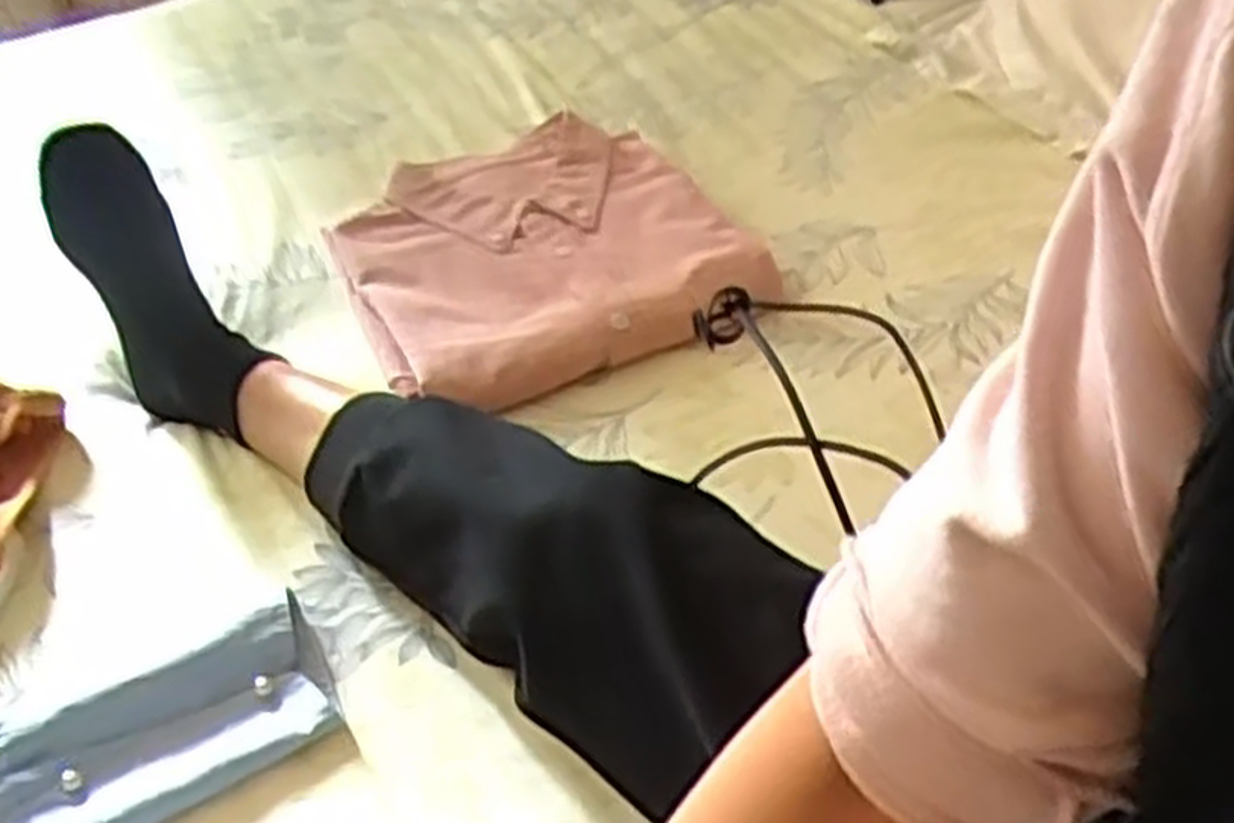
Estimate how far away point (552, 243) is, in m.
0.874
